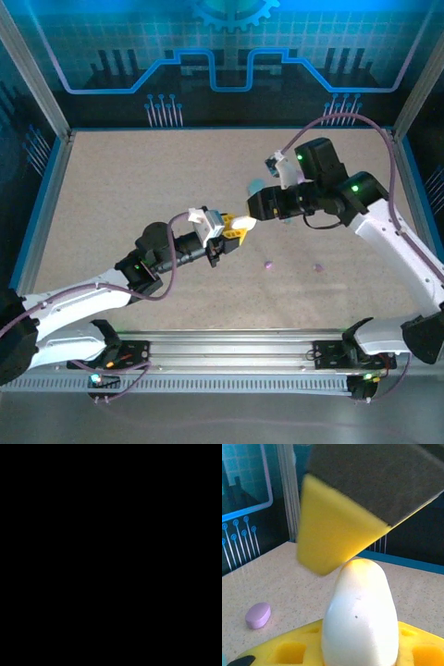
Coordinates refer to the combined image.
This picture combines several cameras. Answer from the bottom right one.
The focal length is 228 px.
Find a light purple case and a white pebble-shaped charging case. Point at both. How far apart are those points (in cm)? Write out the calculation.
Light purple case: pixel (259, 615), depth ≈ 45.3 cm
White pebble-shaped charging case: pixel (360, 624), depth ≈ 5.8 cm
Difference in the image plane ≈ 22.7 cm
Depth difference = 45.3 - 5.8 = 39.5 cm
Total distance = √(difference in the image plane² + depth difference²) = √(22.7² + 39.5²) = 45.6 cm
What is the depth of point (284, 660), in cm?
6.7
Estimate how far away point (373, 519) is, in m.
0.08
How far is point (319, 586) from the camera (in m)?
0.58
